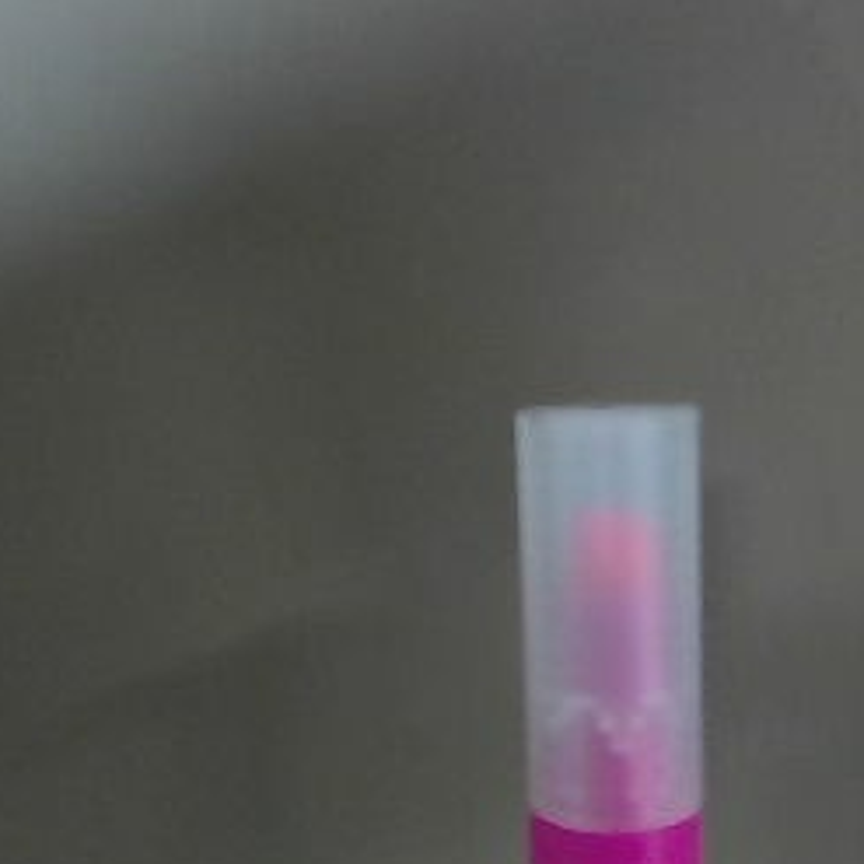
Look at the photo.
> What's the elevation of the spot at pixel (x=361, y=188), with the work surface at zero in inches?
Approx. 0.0 inches.
